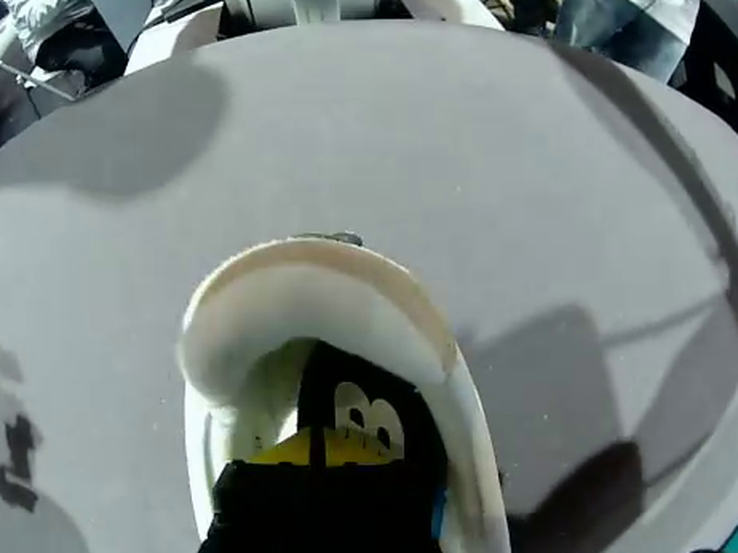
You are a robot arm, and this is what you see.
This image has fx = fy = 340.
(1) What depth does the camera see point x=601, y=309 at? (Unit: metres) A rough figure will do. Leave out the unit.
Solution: 0.17
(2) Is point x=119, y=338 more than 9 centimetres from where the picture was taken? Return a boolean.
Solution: True
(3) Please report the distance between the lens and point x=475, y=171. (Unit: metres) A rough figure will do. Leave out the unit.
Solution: 0.19
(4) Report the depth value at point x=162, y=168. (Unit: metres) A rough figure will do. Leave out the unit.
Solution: 0.18
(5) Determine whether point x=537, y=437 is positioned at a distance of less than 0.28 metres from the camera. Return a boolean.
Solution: True
